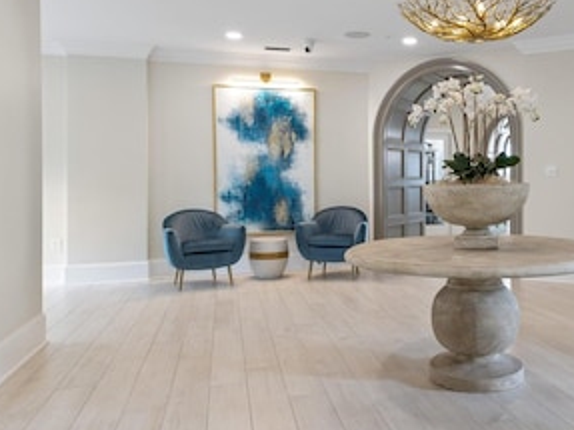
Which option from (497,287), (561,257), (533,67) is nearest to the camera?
(561,257)

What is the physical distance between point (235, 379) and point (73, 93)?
174 inches

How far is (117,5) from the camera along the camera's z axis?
5.15 metres

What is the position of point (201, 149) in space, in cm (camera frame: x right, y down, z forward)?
(-94, -80, 701)

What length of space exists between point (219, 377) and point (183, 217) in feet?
11.0

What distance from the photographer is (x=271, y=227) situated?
280 inches

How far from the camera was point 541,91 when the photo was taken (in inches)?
222

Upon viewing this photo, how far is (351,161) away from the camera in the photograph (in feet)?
23.6

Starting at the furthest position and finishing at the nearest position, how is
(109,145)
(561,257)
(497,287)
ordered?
(109,145) → (497,287) → (561,257)

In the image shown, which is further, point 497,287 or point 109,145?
point 109,145

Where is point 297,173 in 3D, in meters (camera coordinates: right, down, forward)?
(0.17, -0.53, 7.10)

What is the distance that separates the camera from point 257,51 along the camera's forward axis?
6704 mm

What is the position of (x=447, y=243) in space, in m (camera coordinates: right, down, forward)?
(0.96, 0.17, 3.25)

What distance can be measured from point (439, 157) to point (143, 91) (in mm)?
7725

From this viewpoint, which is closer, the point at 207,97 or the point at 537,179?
the point at 537,179

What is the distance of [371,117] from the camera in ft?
23.4

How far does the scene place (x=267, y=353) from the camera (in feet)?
12.8

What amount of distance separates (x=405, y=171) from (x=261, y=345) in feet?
13.0

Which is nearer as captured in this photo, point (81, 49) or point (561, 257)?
point (561, 257)

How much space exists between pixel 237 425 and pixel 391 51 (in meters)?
4.81

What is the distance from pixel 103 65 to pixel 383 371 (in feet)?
16.1

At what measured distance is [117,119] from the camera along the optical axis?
6744 millimetres

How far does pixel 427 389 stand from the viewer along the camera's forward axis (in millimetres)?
3010
